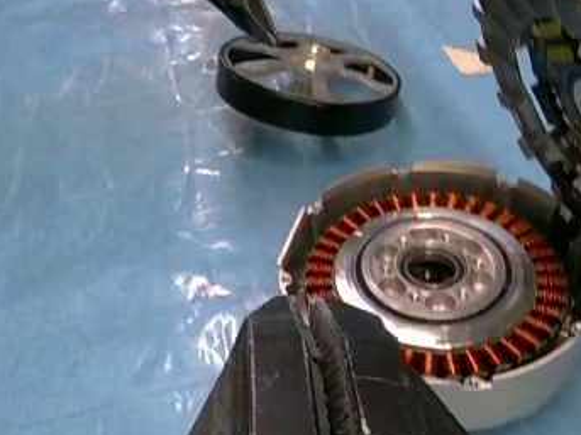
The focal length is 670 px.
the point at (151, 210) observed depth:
277 mm
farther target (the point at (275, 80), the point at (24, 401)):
the point at (275, 80)
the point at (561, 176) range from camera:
202 mm
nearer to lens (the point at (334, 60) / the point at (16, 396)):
the point at (16, 396)
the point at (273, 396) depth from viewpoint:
70 mm
